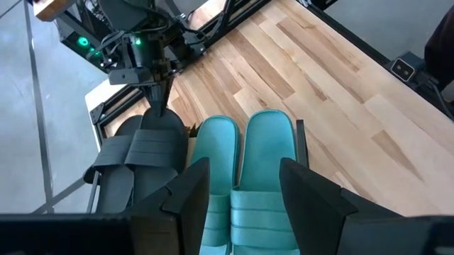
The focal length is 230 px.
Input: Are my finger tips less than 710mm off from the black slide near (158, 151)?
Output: yes
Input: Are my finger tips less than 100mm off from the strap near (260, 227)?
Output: no
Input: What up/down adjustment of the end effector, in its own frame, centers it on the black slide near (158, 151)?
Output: 119mm down
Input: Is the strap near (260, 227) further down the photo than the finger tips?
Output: yes
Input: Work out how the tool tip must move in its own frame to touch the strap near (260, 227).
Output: 33mm right; 175mm down; 149mm forward
